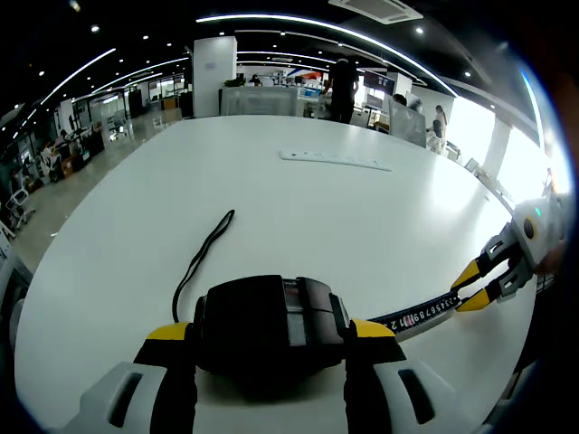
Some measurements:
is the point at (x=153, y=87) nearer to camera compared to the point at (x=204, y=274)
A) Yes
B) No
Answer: B
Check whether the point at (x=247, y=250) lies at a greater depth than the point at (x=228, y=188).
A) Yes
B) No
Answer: B
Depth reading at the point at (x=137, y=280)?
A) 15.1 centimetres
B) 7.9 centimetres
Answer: A
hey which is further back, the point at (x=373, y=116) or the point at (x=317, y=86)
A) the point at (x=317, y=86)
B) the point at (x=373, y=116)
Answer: A
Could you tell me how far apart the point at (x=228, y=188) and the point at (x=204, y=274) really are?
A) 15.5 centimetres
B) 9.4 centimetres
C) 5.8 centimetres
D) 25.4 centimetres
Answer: A
